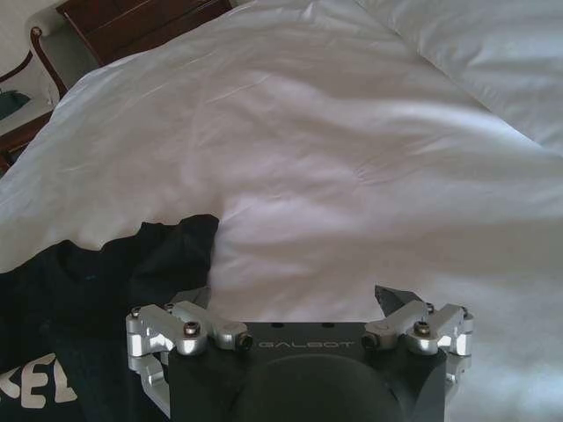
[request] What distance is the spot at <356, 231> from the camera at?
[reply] It's about 342 mm away.
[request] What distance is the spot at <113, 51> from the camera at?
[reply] It's about 2673 mm away.
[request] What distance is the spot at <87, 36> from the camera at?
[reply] It's about 2592 mm away.
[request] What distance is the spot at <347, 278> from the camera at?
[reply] It's about 303 mm away.
